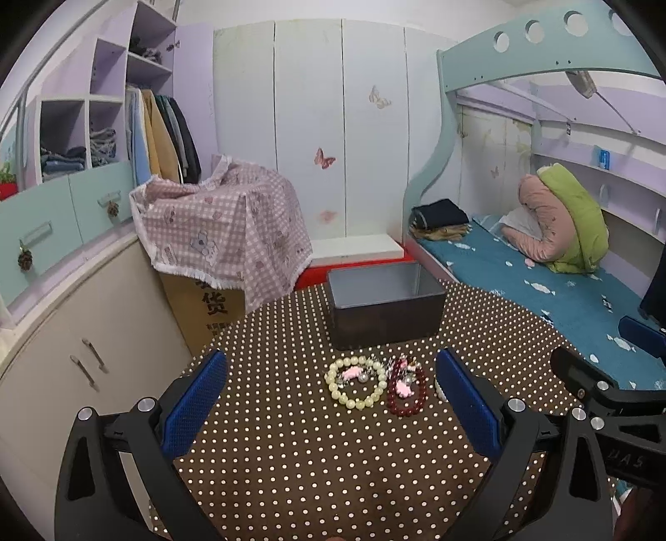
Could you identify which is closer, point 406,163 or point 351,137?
point 351,137

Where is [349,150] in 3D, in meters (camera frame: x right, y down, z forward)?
(0.089, -0.767, 1.395)

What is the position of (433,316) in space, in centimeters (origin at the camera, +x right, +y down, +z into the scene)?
(12.7, 4.8, 31.2)

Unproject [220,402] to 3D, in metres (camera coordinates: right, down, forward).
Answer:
(-0.129, 0.139, 0.247)

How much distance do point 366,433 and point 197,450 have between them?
17.1 centimetres

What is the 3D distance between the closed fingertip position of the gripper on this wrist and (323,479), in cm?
14.4

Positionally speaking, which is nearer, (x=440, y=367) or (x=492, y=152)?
(x=440, y=367)

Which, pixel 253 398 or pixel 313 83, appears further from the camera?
pixel 313 83

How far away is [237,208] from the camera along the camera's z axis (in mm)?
743

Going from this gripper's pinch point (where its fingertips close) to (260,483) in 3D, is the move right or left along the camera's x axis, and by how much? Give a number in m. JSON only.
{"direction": "left", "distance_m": 0.065}

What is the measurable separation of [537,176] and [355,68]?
1265mm

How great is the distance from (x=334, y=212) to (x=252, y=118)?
78.2cm

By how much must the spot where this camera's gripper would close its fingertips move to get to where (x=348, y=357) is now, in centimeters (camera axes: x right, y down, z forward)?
(1.7, 6.2, 17.8)

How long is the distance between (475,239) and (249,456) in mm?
1600

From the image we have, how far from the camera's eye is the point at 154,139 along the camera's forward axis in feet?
2.581

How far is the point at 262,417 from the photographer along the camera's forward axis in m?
0.233

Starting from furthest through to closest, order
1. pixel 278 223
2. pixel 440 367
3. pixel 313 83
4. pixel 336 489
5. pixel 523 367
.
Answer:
pixel 313 83 > pixel 278 223 > pixel 523 367 > pixel 336 489 > pixel 440 367

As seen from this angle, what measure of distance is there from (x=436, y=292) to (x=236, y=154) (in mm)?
1442

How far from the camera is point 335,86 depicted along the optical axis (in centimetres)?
119.6

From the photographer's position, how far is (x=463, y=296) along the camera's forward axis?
0.405 metres

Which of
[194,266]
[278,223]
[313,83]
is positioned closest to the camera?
[194,266]

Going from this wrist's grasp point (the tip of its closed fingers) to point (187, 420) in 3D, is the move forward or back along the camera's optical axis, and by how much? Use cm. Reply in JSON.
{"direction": "back", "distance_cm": 6.2}

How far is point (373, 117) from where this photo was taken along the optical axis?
1308mm

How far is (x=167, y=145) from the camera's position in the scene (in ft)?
2.890

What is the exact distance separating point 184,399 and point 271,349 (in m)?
0.264

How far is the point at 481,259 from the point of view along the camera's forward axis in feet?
3.851

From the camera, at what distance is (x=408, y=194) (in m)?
1.533
